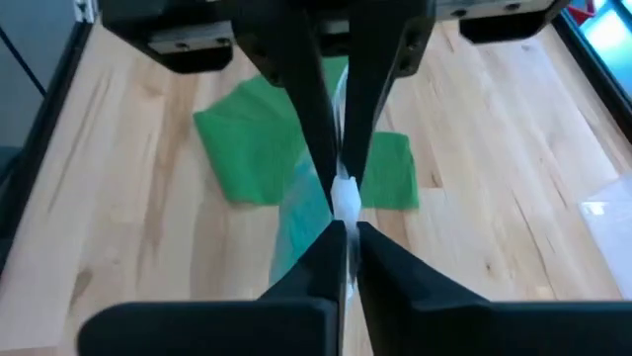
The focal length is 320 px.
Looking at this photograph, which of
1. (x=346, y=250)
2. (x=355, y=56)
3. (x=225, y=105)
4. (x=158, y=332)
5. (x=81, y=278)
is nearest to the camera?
(x=158, y=332)

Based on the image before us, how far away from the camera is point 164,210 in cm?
29.5

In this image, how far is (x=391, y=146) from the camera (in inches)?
14.82

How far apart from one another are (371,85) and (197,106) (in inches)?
11.50

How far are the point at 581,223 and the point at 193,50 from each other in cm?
44.2

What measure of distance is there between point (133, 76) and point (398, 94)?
0.321m

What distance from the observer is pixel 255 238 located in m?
0.297

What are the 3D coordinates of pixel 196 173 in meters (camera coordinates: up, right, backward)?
(0.005, -0.125, -0.318)

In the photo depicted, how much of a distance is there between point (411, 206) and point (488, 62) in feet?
0.984

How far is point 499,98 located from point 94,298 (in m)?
0.522

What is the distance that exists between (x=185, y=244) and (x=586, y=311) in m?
0.294

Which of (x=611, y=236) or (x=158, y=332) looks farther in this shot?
(x=611, y=236)

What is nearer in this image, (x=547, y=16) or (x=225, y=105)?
(x=547, y=16)

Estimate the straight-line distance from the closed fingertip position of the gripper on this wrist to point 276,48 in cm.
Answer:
7.0

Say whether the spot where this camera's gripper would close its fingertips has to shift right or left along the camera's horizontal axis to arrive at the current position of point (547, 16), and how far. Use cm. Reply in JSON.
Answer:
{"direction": "right", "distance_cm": 8.2}

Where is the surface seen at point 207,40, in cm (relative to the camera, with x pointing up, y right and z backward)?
(6.1, -5.0, -13.9)

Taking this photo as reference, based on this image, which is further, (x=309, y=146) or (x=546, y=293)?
(x=546, y=293)

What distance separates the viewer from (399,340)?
0.064m

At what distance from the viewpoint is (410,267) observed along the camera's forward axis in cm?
7.2

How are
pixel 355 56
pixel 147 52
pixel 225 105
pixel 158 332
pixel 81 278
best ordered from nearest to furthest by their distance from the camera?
1. pixel 158 332
2. pixel 355 56
3. pixel 147 52
4. pixel 81 278
5. pixel 225 105

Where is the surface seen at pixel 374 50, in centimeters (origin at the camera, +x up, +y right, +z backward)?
(4.4, 1.8, -11.1)

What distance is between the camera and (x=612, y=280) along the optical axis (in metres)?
0.343

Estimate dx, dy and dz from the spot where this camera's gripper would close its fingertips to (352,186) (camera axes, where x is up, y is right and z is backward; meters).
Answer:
(0.016, 0.001, -0.011)

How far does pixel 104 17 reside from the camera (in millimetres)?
116

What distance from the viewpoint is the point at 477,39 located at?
0.151m

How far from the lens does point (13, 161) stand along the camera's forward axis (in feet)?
0.952

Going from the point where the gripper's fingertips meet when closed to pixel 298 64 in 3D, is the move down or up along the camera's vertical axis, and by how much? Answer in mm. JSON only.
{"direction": "up", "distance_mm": 60}
